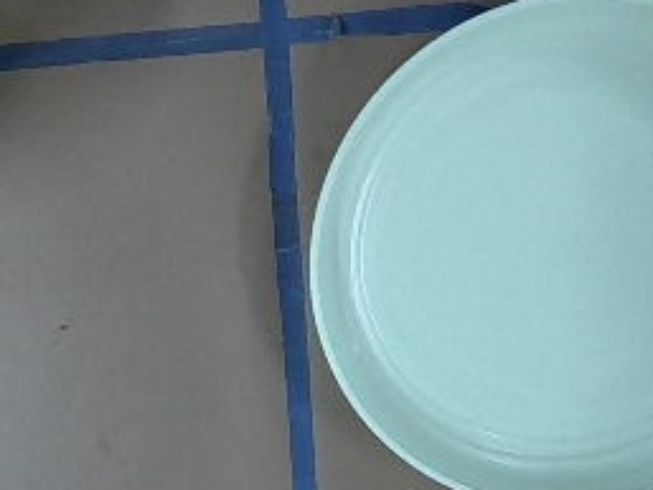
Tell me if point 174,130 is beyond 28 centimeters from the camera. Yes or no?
yes

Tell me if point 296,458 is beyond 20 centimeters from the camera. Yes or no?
yes

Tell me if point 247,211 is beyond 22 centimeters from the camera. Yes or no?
yes

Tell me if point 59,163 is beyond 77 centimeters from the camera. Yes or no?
no

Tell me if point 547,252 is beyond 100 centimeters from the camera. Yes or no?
no

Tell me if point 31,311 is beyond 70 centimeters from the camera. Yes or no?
no

